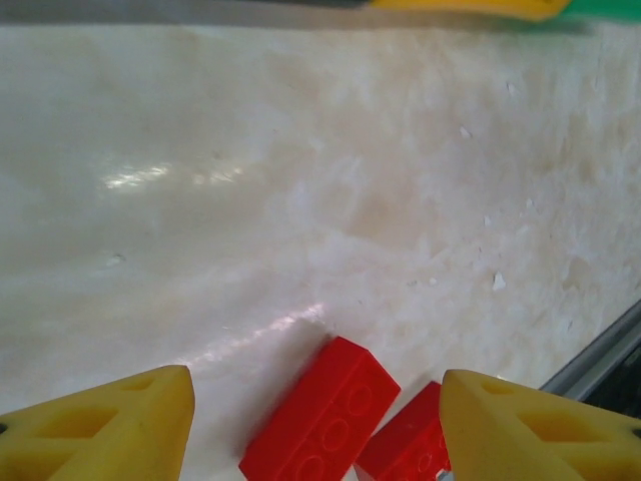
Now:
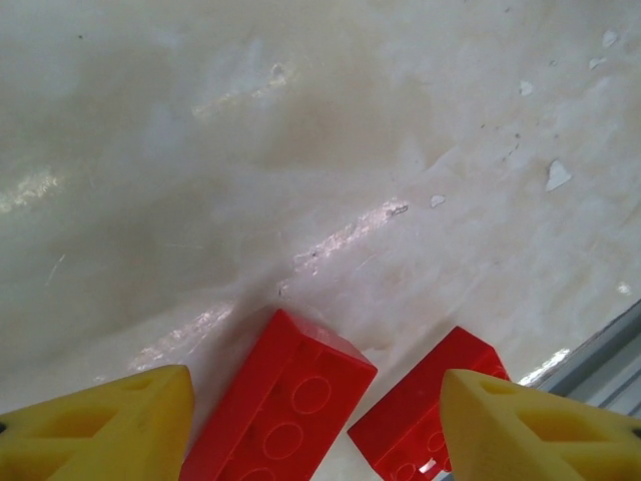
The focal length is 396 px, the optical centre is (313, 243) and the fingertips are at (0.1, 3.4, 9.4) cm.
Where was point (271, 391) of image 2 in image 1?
[338, 390]
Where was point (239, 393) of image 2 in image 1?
[304, 395]
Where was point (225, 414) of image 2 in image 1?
[290, 411]
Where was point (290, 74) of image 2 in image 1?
[371, 180]
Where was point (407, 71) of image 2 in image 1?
[429, 194]
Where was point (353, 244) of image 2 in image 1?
[383, 300]
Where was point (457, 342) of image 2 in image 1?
[432, 392]
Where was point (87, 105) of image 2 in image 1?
[265, 171]
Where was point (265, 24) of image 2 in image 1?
[366, 148]
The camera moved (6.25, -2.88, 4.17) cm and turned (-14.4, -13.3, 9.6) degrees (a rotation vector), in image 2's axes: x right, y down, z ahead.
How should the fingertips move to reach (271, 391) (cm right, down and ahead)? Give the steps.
Same point in image 1: (338, 390)
Lens distortion: small
Without the rotation = (338, 390) rotated by (14.4, 13.3, -9.6) degrees = (445, 275)
Parallax in x = 445 - 271 = 174 px
Pixels from centre = 445 - 313 = 132 px
Depth = (focal length * move right - pixels from centre * move ahead) / parallax = (396 * 6.25 - 132 * 4.17) / 174 = (2475 - 550.44) / 174 = 1924.56 / 174 = 11.1 cm
Right of the camera = (x - centre x) * depth / focal length = (271 - 313) * 11.1 / 396 = -1.2 cm
Down from the camera = (y - centre y) * depth / focal length = (391 - 243) * 11.1 / 396 = 4.1 cm
Offset = (right, down, depth) - fingertips = (-1.2, 4.1, 11.1) - (0.1, 3.4, 9.4) = (-1.3, 0.7, 1.7) cm
Between the fingers? maybe
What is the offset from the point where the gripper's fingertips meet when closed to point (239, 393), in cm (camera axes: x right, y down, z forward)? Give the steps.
Same point in image 1: (304, 395)
Lens distortion: small
Without the rotation = (304, 395) rotated by (14.4, 13.3, -9.6) degrees = (412, 283)
Parallax in x = 412 - 239 = 173 px
Pixels from centre = 412 - 313 = 99 px
Depth = (focal length * move right - pixels from centre * move ahead) / parallax = (396 * 6.25 - 99 * 4.17) / 173 = (2475 - 412.83) / 173 = 2062.17 / 173 = 11.9 cm
Right of the camera = (x - centre x) * depth / focal length = (239 - 313) * 11.9 / 396 = -2.2 cm
Down from the camera = (y - centre y) * depth / focal length = (393 - 243) * 11.9 / 396 = 4.5 cm
Offset = (right, down, depth) - fingertips = (-2.2, 4.5, 11.9) - (0.1, 3.4, 9.4) = (-2.3, 1.1, 2.5) cm
Between the fingers? no
